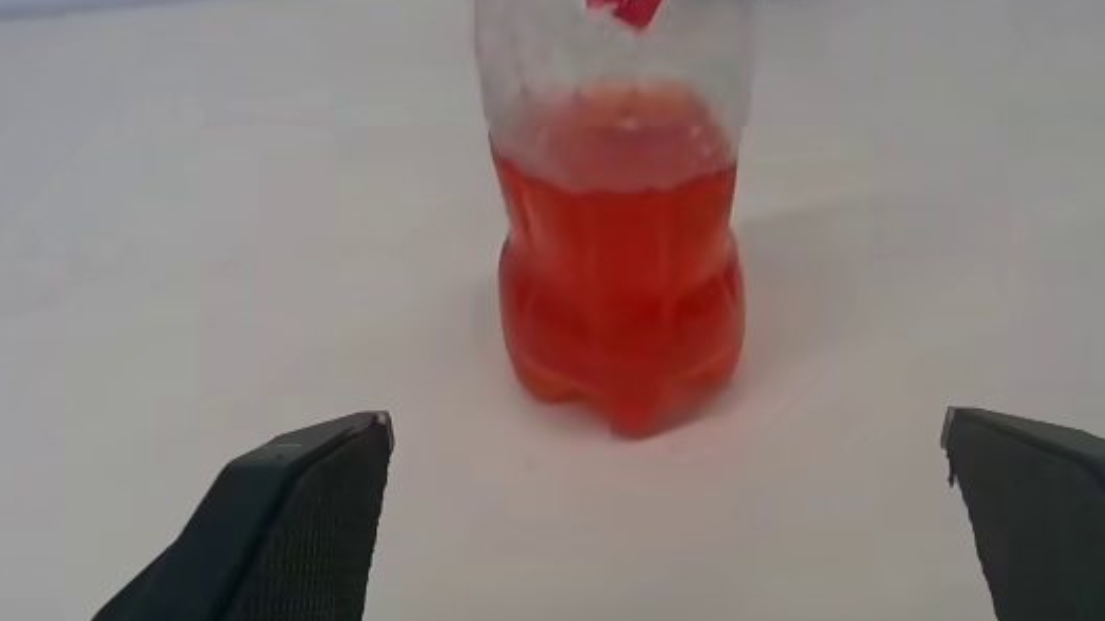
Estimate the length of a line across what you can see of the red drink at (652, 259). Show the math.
Real span ≈ 5.6 cm
Edge pixels: (501, 267), (734, 255)
Span in pixels = √((734 - 501)² + (267 - 255)²) = 233 px
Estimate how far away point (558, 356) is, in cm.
19.8
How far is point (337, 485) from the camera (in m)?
0.083
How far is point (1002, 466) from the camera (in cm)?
8.9
